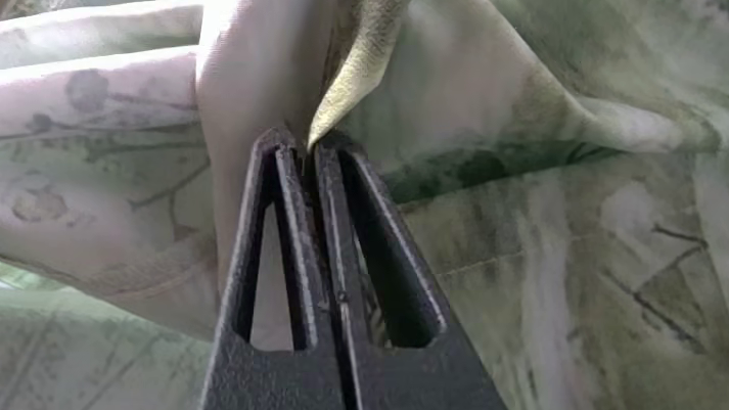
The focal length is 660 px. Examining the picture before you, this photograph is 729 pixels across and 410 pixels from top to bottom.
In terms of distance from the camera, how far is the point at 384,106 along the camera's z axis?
144 millimetres

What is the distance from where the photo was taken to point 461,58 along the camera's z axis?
145mm

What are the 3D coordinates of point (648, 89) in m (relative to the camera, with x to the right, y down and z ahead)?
(0.062, -0.026, 0.157)

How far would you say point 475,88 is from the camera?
146mm

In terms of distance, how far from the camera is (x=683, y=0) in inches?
5.82

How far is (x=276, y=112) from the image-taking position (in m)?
0.134

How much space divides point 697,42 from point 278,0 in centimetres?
9.1

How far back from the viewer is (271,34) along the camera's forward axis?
128 millimetres

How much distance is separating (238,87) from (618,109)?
85 mm

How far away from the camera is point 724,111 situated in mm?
159

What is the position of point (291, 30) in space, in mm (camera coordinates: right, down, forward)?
(-15, -35, 129)

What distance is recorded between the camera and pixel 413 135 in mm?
147

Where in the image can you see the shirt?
(518, 35)

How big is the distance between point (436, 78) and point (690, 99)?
0.189 feet
